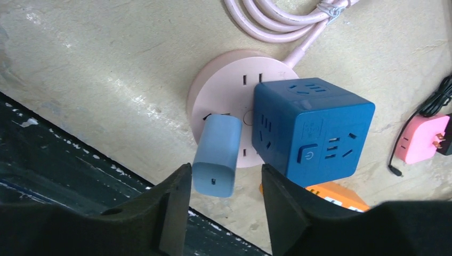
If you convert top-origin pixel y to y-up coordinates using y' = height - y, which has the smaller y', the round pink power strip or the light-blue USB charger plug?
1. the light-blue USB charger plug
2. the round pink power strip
1.
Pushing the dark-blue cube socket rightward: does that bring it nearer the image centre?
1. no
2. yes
1.
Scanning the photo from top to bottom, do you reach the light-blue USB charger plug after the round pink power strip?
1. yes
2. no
1.
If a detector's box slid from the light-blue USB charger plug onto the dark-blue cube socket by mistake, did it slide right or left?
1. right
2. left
1.
